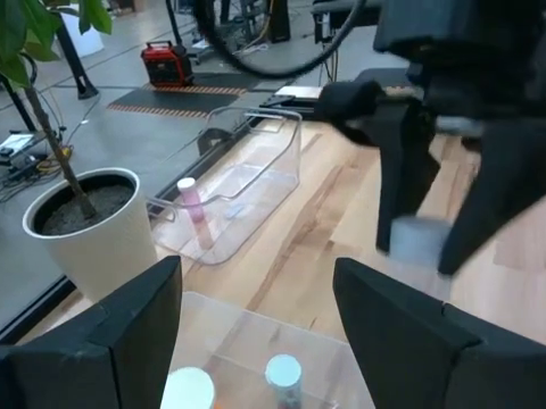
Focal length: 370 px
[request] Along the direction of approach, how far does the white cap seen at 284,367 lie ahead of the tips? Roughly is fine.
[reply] About 124 mm.
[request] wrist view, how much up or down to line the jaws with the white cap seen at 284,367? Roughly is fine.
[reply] Approximately 154 mm down.
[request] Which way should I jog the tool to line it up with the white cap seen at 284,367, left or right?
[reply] That's right.
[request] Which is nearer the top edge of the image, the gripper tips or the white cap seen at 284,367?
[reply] The gripper tips are closer to the top edge than the white cap seen at 284,367.
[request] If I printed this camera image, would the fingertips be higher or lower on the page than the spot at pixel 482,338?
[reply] The fingertips are higher in the camera image.
